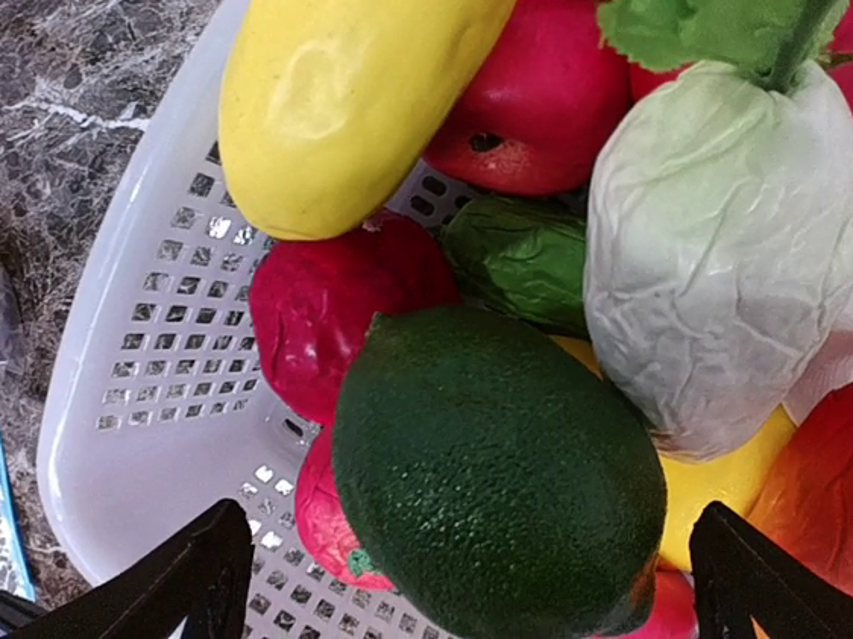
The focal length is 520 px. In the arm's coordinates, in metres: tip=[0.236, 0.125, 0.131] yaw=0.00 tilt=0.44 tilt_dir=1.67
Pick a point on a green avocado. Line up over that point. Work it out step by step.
Green avocado: at (484, 442)
Going straight down, the gripper lands at: (472, 539)
Offset right in the image ≈ 0.003 m
Offset up in the image ≈ 0.024 m
Image right, in the arm's axes = (cos(yaw), sin(yaw)) = (cos(0.00), sin(0.00)) = (1.000, 0.000)
Image up, in the arm's axes = (-sin(yaw), cos(yaw)) = (0.000, 1.000)
Move = offset right * image right + offset up * image up = 0.003 * (1.000, 0.000) + 0.024 * (0.000, 1.000) = (0.003, 0.024) m
Target = tip + move = (0.236, 0.125) + (0.003, 0.024) = (0.239, 0.149) m
Length of the move = sqrt(0.003^2 + 0.024^2) = 0.024 m
Already lined up (within 0.02 m)? 0.024 >= 0.02, so no
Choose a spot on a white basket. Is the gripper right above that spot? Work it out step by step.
White basket: at (137, 413)
Going straight down, the gripper lands at: (472, 539)
Offset right in the image ≈ -0.114 m
Offset up in the image ≈ 0.006 m
Image right, in the arm's axes = (cos(yaw), sin(yaw)) = (cos(0.00), sin(0.00)) = (1.000, 0.000)
Image up, in the arm's axes = (-sin(yaw), cos(yaw)) = (0.000, 1.000)
Move = offset right * image right + offset up * image up = -0.114 * (1.000, 0.000) + 0.006 * (0.000, 1.000) = (-0.114, 0.006) m
Target = tip + move = (0.236, 0.125) + (-0.114, 0.006) = (0.122, 0.131) m
Length of the move = sqrt((-0.114)^2 + 0.006^2) = 0.114 m
Lined up (within 0.02 m)? 0.114 >= 0.02, so no
